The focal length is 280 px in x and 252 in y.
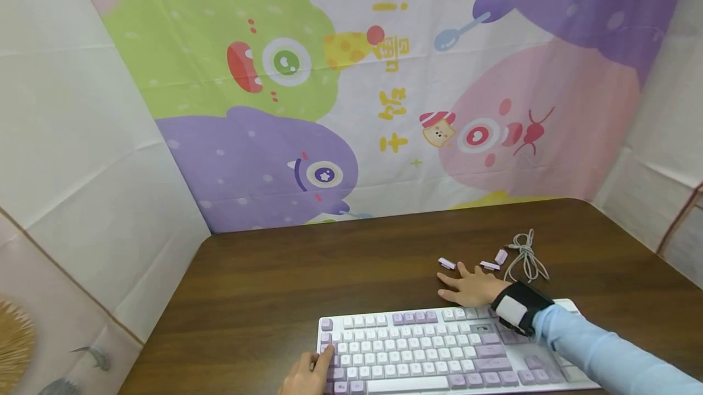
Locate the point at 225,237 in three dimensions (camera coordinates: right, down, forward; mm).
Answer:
(-339, 116, 727)

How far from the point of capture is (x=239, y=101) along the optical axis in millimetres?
508

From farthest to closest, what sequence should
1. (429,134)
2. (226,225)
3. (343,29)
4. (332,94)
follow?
(226,225), (429,134), (332,94), (343,29)

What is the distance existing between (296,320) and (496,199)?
576 mm

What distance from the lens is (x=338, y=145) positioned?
0.582 m

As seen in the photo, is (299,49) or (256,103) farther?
(256,103)

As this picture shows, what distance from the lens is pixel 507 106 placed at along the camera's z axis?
0.551 meters

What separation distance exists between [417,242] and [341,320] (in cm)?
25.7

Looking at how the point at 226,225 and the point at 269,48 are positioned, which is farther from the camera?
the point at 226,225

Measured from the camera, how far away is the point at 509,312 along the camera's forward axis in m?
0.362

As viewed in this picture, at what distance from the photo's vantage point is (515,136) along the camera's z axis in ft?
1.951

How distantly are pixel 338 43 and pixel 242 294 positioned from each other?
554 millimetres

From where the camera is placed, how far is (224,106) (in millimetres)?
513

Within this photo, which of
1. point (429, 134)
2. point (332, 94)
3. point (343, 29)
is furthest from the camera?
point (429, 134)

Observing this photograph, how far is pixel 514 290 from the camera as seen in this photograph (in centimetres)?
38.4

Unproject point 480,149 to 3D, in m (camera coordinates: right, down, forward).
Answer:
(0.281, -0.120, 0.616)

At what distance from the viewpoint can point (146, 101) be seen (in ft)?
1.654

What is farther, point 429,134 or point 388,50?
point 429,134

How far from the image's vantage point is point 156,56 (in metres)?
0.455

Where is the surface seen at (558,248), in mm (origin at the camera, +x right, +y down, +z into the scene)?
(444, 121, 600)

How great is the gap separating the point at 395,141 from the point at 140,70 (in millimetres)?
477

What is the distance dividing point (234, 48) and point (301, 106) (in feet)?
0.466

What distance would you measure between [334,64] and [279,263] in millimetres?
471
